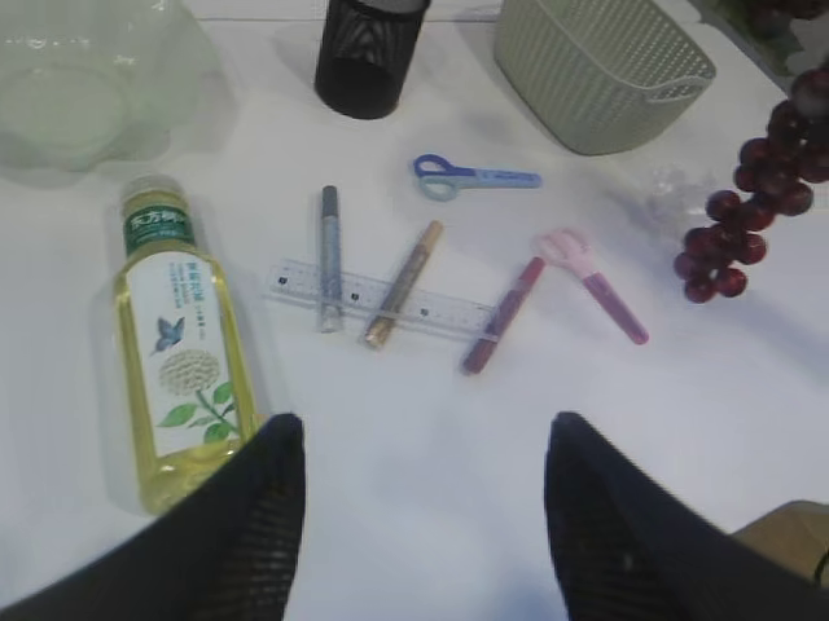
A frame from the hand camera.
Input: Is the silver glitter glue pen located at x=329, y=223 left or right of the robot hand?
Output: Left, no doubt.
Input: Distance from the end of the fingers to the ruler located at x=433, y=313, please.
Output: Distance is 332 millimeters.
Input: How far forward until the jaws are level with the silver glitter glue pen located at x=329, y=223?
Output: About 358 millimeters.
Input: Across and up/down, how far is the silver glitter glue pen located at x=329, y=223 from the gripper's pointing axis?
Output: Go 68 millimeters to the left and 51 millimeters down.
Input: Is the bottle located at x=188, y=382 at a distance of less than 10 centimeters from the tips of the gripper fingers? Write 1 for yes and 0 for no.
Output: 0
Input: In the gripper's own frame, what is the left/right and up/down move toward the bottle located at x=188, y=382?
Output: To line the gripper up with the bottle located at x=188, y=382 in its own frame, it should move 117 millimeters to the left and 86 millimeters down.
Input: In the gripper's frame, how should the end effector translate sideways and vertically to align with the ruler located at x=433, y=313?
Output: Aligning the claw with the ruler located at x=433, y=313 in the tool frame takes 9 millimeters to the right and 106 millimeters down.
